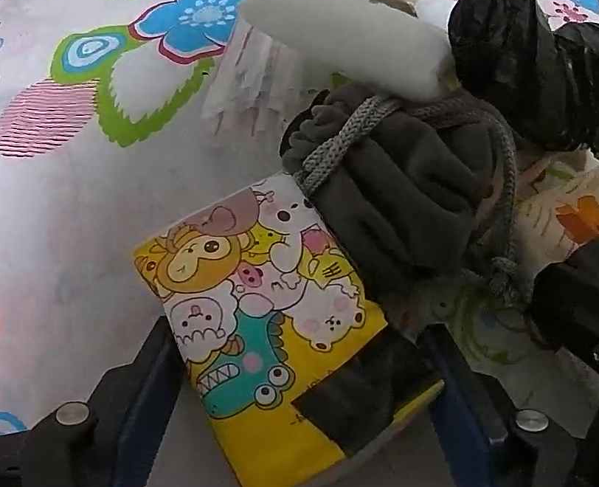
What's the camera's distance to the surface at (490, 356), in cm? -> Estimated at 12.3 centimetres.
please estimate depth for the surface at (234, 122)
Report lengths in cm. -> Close to 17.5 centimetres.
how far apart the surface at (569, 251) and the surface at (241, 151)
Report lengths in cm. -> roughly 11.8 centimetres
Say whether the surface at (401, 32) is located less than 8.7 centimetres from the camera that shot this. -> no
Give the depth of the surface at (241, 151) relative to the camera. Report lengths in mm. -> 167 millimetres or so.
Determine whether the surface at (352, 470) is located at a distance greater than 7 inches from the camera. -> no
